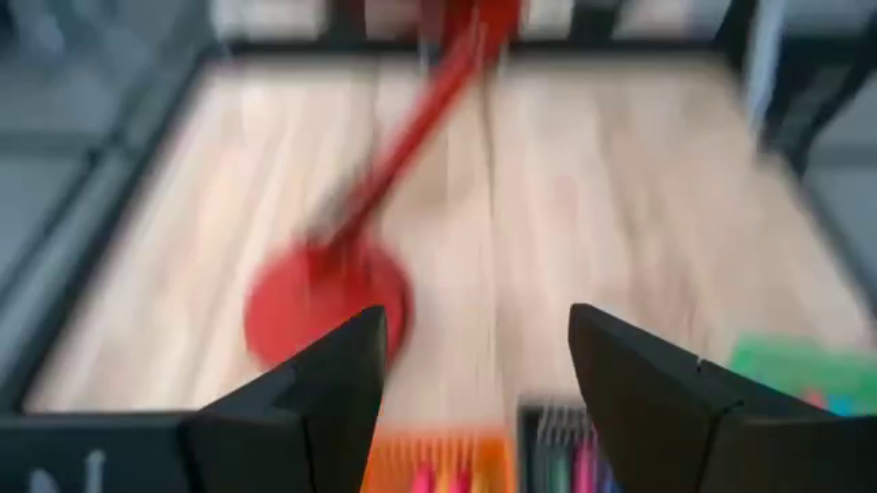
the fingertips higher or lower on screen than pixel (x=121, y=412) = Higher.
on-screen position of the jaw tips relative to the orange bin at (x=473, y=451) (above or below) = Above.
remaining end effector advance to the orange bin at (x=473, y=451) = 15.7 cm.
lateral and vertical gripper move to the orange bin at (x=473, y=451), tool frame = Right 1.2 cm, down 19.3 cm.
